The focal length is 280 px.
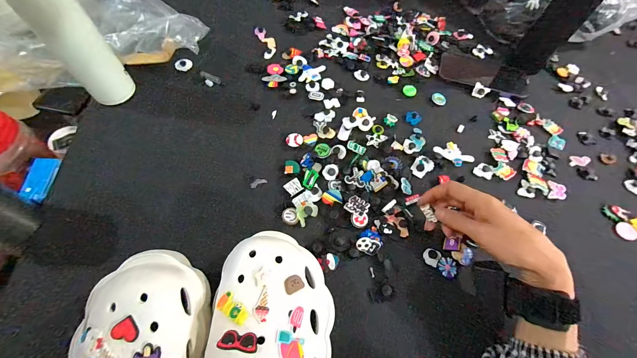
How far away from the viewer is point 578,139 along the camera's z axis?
1.578 feet

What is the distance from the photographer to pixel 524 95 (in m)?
0.52

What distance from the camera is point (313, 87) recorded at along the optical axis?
1.622 ft

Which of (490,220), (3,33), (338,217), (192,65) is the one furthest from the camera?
(3,33)

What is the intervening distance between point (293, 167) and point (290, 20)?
1.143 feet

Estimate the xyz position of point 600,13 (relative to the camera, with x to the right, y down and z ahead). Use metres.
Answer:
(0.547, -0.320, 0.547)

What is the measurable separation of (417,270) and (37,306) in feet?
1.80

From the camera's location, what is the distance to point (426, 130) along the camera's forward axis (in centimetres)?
46.8

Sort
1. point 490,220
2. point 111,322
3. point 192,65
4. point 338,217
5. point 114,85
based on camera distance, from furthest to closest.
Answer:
point 192,65 > point 114,85 > point 338,217 > point 490,220 > point 111,322

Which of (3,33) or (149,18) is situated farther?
(3,33)

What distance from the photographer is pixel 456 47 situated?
1.886 ft

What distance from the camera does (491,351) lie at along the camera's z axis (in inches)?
12.14

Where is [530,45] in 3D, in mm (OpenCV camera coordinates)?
(389, -245, 518)

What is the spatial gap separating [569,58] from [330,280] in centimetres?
67.2

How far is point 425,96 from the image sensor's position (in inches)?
19.94

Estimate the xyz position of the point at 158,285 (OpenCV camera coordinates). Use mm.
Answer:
(-139, 92, 246)

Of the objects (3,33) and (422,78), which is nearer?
(422,78)

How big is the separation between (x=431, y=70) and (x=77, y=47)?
0.56 m

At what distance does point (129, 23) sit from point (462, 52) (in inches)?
23.67

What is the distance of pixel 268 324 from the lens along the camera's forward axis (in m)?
0.25

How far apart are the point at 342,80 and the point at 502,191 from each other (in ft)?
1.04

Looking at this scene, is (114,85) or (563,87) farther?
(563,87)

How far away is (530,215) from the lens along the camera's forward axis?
0.40 meters
